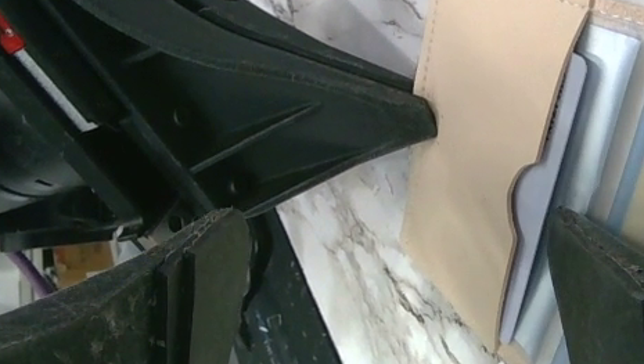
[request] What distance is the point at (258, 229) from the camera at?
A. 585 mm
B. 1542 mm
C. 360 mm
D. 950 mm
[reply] C. 360 mm
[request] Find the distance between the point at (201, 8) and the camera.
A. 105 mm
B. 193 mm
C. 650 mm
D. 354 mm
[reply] B. 193 mm
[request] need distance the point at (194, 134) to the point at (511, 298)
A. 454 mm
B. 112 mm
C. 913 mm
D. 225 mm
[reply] B. 112 mm
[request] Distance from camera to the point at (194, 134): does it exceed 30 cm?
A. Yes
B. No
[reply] B. No
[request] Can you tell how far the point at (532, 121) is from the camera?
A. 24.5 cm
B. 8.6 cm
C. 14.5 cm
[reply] C. 14.5 cm
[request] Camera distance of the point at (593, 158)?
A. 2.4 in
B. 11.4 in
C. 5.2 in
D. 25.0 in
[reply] C. 5.2 in
